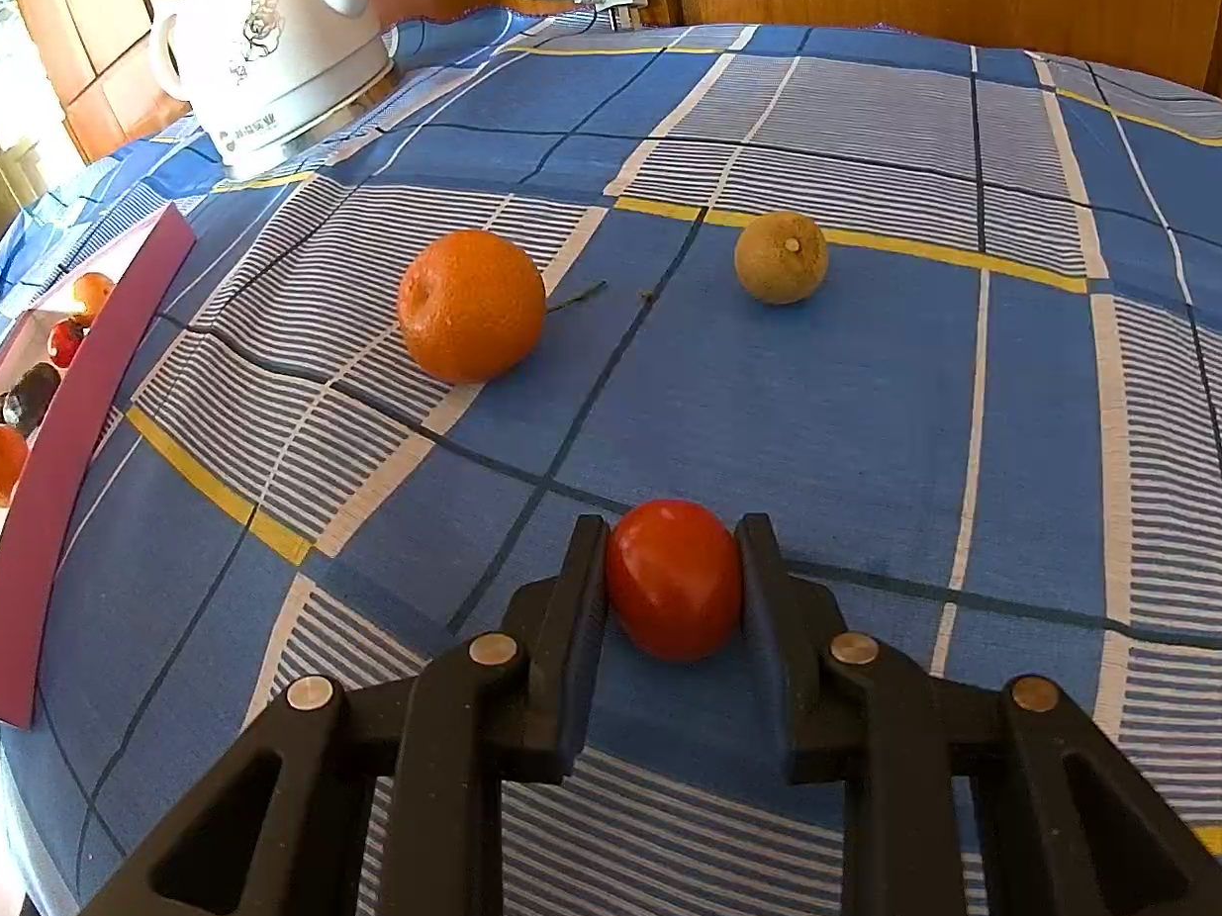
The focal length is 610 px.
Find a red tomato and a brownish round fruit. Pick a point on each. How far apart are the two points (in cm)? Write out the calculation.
Red tomato: at (673, 591), depth ≈ 10.1 cm
Brownish round fruit: at (780, 257), depth ≈ 15.7 cm
Difference across the image ≈ 7.4 cm
Depth difference = 15.7 - 10.1 = 5.6 cm
Straight-line distance = √(difference across the image² + depth difference²) = √(7.4² + 5.6²) = 9.3 cm
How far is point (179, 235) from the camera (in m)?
0.262
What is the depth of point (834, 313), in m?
0.165
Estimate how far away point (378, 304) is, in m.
0.193
